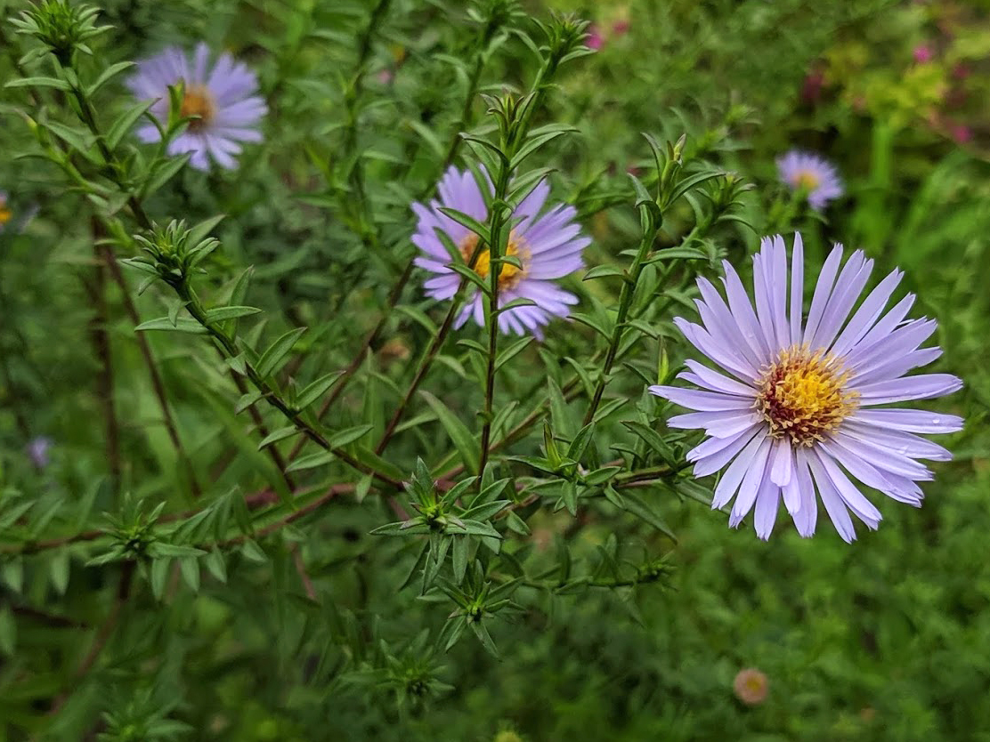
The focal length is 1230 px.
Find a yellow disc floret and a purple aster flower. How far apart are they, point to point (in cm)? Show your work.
Yellow disc floret: pixel (804, 395), depth: about 15.4 cm
Purple aster flower: pixel (811, 393), depth: about 15.4 cm
Gap in the image plane: about 0.1 cm
Depth gap = 15.4 - 15.4 = 0.0 cm
Total distance = sqrt(gap in the image plane^2 + depth gap^2) = sqrt(0.1^2 + 0.0^2) = 0.1 cm
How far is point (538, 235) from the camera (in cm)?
18.0
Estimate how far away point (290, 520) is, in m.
0.18
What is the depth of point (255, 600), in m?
0.21
